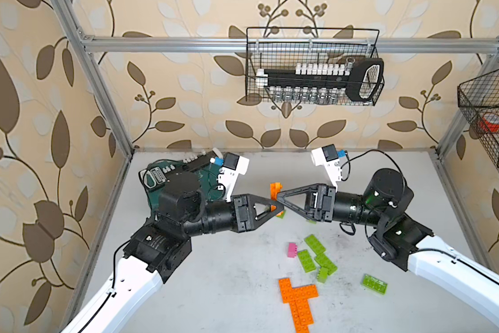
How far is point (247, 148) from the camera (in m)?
1.260
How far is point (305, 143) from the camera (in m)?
1.251
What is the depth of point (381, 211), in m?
0.570
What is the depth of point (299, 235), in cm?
100.4
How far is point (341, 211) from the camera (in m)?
0.600
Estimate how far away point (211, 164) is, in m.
0.611
